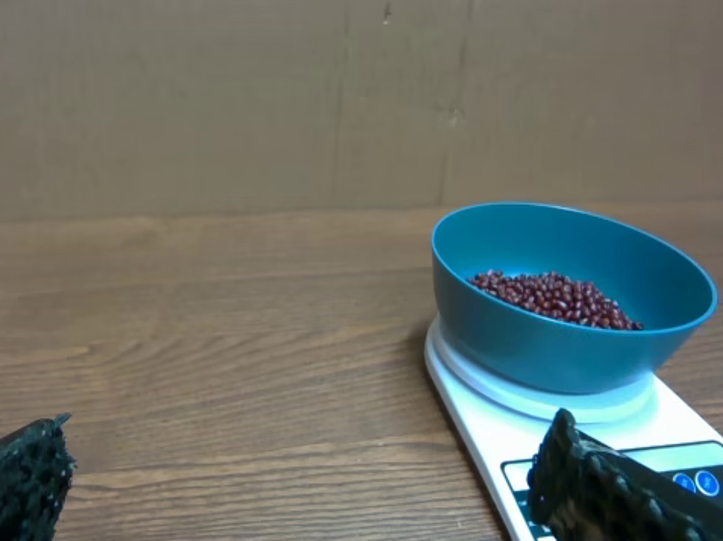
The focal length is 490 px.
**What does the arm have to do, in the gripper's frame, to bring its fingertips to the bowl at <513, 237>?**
Right 0.161m, down 0.074m and forward 0.295m.

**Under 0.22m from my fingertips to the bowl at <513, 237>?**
No.

